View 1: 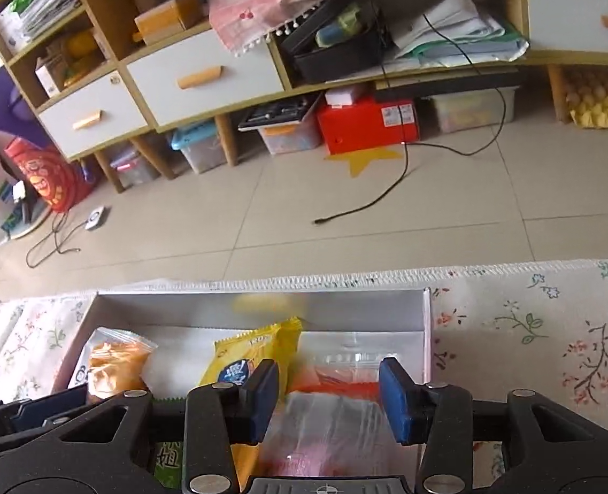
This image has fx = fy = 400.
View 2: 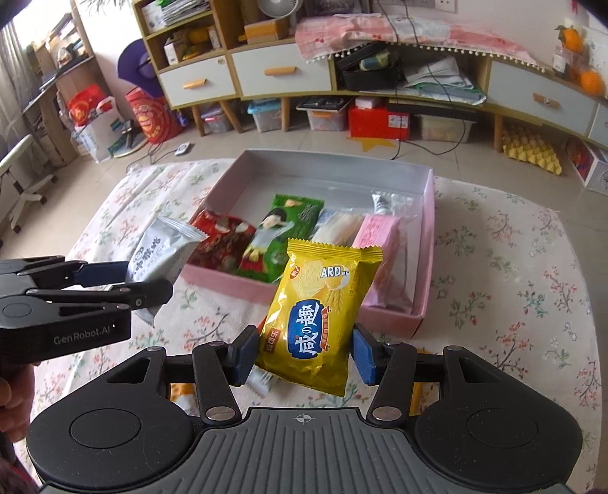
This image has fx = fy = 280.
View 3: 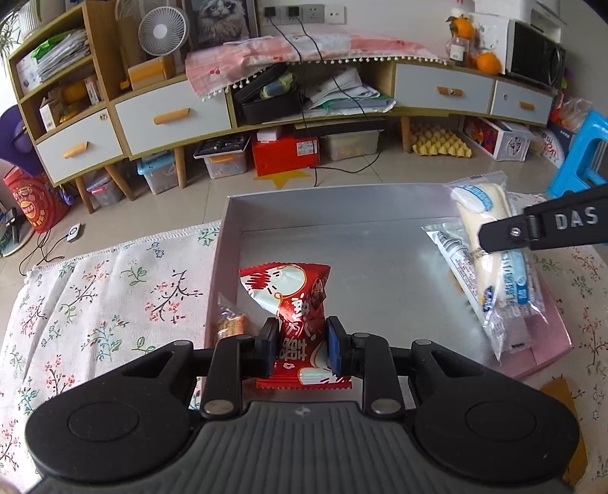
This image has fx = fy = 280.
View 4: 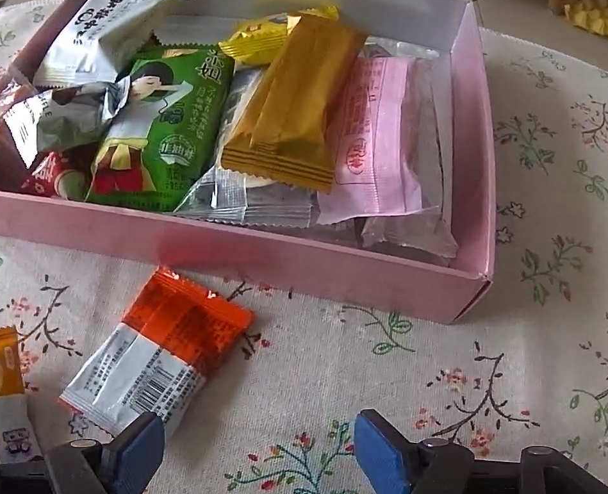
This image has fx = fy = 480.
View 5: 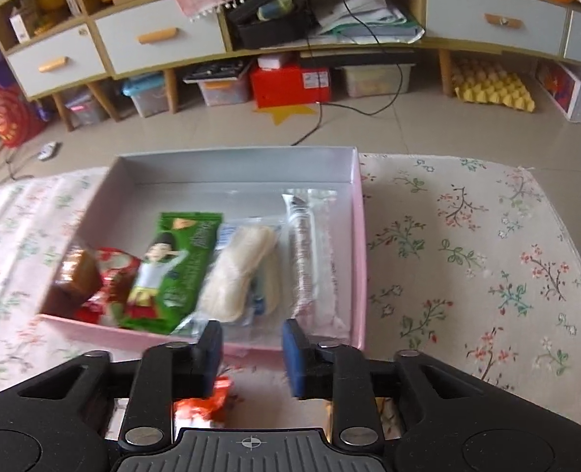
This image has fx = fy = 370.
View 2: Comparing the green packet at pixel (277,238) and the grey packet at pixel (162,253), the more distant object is the green packet.
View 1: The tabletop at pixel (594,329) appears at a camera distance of 192 mm.
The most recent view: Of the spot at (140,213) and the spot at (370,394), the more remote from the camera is the spot at (140,213).
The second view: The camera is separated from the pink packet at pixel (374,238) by 232 mm.
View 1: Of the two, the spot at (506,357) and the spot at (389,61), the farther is the spot at (389,61).
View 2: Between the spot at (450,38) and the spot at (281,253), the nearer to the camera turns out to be the spot at (281,253).
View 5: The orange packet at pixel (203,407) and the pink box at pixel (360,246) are 158 mm apart.
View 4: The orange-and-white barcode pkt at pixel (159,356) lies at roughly 177 mm from the camera.
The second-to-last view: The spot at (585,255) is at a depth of 220 mm.
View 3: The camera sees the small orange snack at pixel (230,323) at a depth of 159 mm.
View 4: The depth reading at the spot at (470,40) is 247 mm.
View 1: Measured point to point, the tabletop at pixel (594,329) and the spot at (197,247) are 826 mm apart.
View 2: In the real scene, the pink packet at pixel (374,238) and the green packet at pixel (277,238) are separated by 87 mm, point to point.
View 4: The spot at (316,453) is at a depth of 172 mm.
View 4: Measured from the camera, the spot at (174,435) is 173 mm away.
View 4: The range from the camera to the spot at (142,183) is 188 mm.
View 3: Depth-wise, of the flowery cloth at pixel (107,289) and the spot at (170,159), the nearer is the flowery cloth at pixel (107,289).
